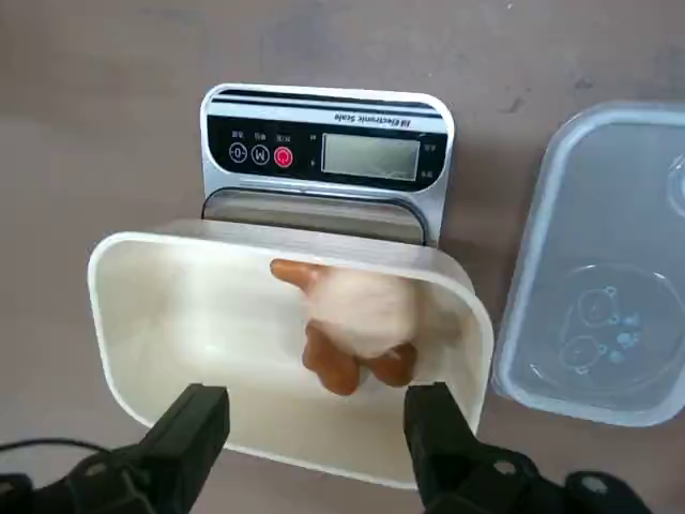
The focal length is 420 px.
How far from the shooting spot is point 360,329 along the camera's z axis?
225mm

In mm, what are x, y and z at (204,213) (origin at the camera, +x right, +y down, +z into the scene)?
(-88, -30, 259)

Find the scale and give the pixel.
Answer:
(326,156)

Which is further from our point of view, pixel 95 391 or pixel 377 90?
pixel 95 391

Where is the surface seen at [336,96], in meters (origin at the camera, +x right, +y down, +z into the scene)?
(-0.005, -0.090, 0.226)

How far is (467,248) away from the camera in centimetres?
25.5

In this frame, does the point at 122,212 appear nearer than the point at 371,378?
No

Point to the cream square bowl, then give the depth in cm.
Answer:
(138,322), 23.7 cm

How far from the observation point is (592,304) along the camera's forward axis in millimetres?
249

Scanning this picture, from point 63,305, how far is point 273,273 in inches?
9.11

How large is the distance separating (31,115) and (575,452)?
44.9 cm

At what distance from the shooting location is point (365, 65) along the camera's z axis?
23.2 centimetres

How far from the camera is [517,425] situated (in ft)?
0.953

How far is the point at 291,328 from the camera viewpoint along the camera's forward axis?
0.832ft

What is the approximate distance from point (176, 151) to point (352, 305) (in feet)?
0.524

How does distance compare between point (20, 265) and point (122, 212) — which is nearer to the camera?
point (122, 212)

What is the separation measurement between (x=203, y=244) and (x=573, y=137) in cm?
19.7

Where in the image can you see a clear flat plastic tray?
[600, 289]

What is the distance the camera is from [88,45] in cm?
26.2

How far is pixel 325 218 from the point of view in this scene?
244 mm
